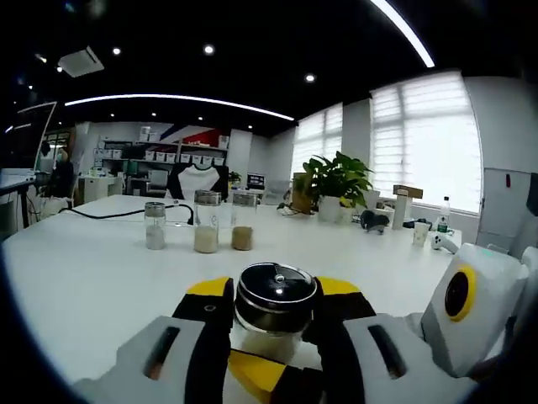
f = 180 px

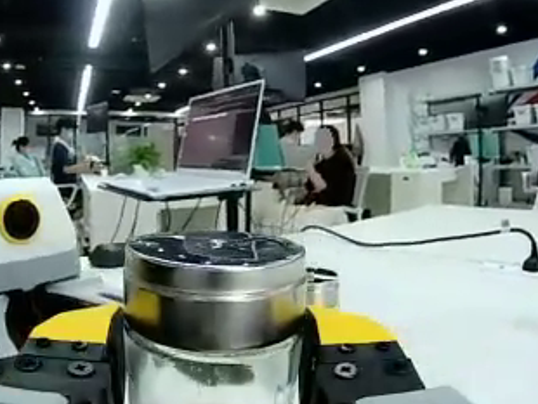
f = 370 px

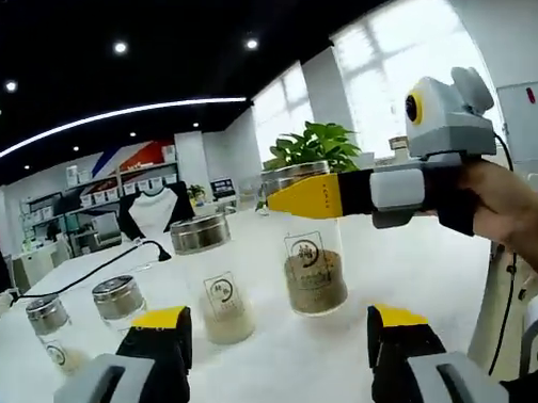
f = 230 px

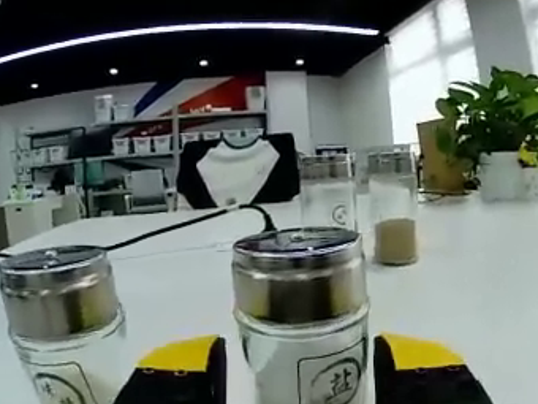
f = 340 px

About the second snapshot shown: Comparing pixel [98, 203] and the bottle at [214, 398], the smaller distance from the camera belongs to the bottle at [214, 398].
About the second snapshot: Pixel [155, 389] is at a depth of 0.1m.
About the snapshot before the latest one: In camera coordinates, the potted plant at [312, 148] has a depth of 0.8m.
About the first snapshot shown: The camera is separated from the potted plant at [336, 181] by 0.8m.
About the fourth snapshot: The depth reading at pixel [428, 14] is 3.0m.
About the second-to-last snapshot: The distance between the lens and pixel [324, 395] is 0.1m.
